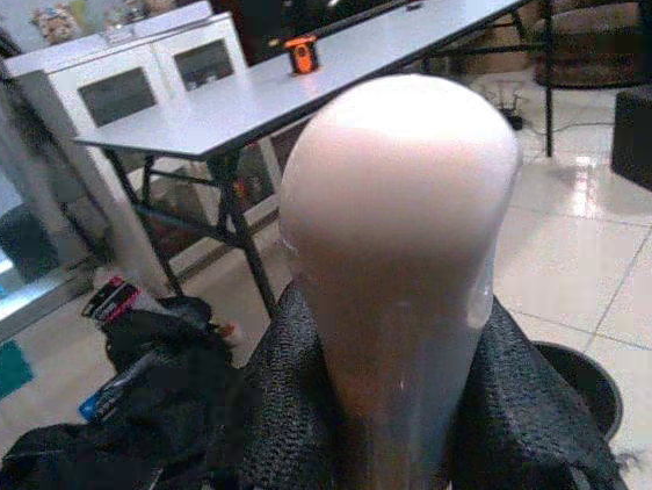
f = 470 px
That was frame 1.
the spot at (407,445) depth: 2.5 inches.
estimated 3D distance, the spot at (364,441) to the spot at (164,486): 33.4 inches.
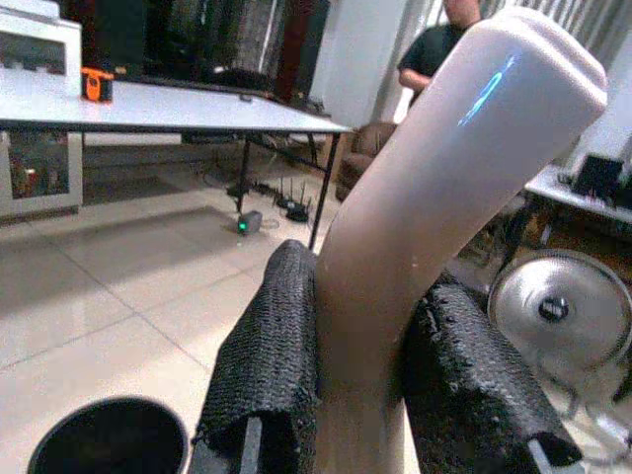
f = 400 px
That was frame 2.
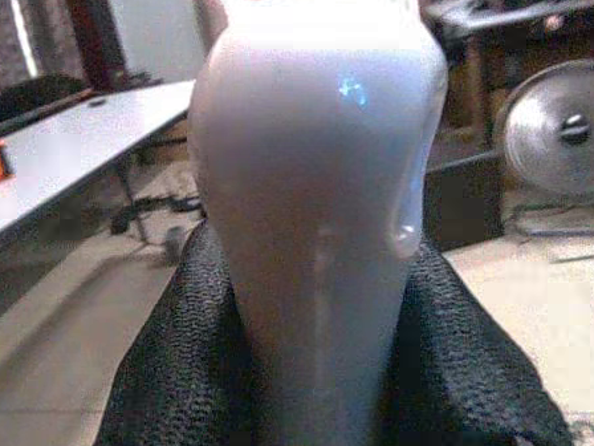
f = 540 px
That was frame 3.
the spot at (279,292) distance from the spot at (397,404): 0.9 inches.
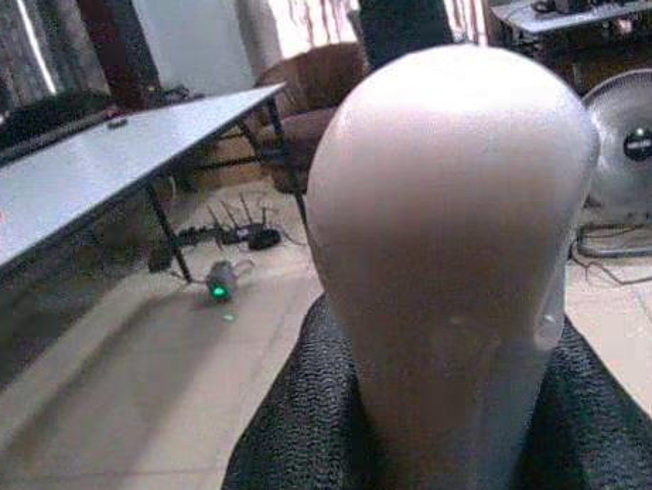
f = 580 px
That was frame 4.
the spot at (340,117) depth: 2.6 inches.
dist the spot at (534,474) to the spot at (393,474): 0.7 inches.
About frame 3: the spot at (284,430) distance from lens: 2.7 inches.
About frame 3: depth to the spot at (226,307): 2.6 inches.
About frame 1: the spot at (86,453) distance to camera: 32.8 inches.
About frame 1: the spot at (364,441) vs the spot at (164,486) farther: The spot at (164,486).
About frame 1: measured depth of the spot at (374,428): 2.5 inches.
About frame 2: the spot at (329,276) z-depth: 2.9 inches.
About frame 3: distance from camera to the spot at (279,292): 2.3 inches.
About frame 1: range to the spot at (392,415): 2.4 inches.
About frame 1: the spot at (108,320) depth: 46.4 inches.
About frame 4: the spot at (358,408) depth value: 2.5 inches.
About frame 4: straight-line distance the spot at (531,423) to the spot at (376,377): 0.9 inches.
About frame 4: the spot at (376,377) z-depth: 2.2 inches.
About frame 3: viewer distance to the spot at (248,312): 2.4 inches.
